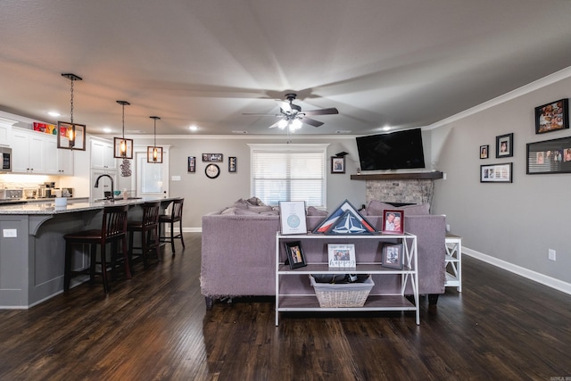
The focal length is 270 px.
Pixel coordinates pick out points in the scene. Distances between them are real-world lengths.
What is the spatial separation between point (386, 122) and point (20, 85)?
5.75 metres

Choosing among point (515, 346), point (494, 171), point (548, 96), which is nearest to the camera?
point (515, 346)

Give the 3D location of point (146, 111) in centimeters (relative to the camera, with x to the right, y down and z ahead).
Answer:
(-234, -134, 458)

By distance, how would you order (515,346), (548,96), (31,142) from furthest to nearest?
1. (31,142)
2. (548,96)
3. (515,346)

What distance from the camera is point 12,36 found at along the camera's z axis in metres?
2.30

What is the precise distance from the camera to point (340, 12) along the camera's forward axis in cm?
200

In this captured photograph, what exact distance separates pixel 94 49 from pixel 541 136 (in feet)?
16.5

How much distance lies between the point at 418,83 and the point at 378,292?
8.36 ft

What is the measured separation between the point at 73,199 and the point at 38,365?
16.3 feet

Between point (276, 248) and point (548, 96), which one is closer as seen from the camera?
point (276, 248)

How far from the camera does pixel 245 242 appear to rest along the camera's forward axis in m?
2.63

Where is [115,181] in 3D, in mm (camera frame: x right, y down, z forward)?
(-4194, -220, 6691)

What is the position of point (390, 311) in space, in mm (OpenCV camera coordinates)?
(991, 1148, 2564)

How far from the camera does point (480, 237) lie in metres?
4.38

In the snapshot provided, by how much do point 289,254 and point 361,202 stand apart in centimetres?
477

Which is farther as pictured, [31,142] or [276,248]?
[31,142]

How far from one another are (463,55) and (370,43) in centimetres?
101

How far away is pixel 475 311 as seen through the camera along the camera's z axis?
255 centimetres

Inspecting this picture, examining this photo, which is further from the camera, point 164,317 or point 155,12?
point 164,317

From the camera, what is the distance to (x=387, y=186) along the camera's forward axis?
629 cm

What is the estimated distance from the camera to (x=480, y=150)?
436cm

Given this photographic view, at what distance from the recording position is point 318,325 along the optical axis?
231 cm

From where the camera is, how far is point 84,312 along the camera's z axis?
2.51m
